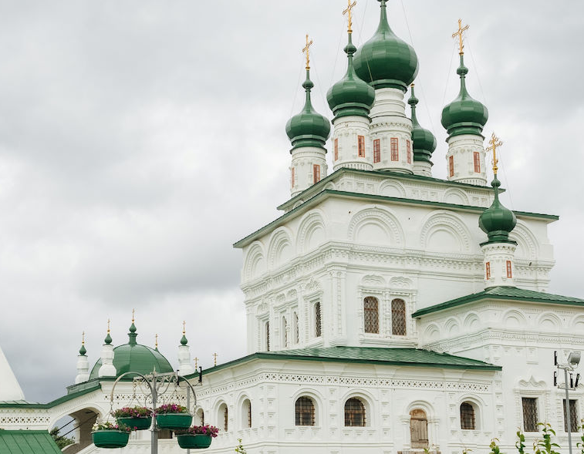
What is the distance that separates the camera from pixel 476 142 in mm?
31933

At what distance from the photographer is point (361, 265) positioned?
26839 mm

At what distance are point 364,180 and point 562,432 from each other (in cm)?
901

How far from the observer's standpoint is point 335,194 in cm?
2658

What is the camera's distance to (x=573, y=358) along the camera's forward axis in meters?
21.1

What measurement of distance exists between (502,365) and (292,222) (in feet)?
25.5

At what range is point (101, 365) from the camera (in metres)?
28.7

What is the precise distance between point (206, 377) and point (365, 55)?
491 inches

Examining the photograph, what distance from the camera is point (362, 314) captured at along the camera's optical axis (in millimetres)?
26491

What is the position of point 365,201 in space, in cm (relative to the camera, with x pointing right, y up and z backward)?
(211, 73, -2712)

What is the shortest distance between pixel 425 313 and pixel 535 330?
3.15 meters

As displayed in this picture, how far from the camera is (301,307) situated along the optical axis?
91.9 ft

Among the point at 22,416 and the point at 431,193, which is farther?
the point at 431,193

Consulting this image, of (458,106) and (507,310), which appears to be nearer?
(507,310)

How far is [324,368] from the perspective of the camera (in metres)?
23.0

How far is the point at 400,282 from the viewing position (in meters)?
27.3

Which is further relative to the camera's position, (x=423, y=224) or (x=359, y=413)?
(x=423, y=224)

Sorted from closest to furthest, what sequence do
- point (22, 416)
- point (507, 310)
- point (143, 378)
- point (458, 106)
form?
point (143, 378)
point (22, 416)
point (507, 310)
point (458, 106)

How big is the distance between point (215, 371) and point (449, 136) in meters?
12.8

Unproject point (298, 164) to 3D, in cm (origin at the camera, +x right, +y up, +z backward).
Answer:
(23, 208, -3141)

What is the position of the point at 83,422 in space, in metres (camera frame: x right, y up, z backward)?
(-6.47, -6.06, -29.63)

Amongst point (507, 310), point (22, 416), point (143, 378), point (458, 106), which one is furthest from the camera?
point (458, 106)

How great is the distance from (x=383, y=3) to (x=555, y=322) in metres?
13.1
